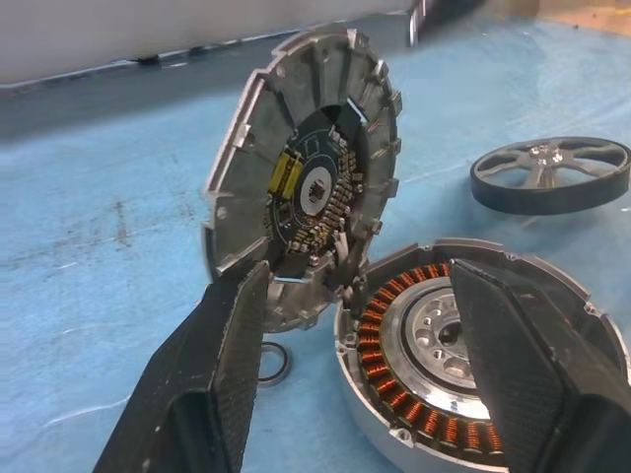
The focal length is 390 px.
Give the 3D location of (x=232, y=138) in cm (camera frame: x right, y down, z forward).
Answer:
(-2.0, -2.4, 9.0)

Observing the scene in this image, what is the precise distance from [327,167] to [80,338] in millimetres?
147

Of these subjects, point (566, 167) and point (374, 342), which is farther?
point (566, 167)

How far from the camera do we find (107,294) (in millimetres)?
204

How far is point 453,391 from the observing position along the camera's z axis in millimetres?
122

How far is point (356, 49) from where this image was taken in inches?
4.29

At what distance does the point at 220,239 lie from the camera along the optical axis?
3.68 inches

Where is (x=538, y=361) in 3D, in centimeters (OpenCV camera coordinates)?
(3.7, 2.1, 6.5)

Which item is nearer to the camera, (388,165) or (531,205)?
(388,165)

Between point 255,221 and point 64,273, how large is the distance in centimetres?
17.4

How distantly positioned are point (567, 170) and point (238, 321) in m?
0.216

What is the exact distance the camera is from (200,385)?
0.061 metres

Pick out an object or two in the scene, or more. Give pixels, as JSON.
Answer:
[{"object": "small dark ring", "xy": [267, 363]}]

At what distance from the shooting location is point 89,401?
15.8 cm

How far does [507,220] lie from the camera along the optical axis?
0.736 ft

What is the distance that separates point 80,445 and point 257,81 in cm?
14.8

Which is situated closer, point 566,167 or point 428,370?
point 428,370

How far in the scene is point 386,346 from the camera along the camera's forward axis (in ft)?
0.456
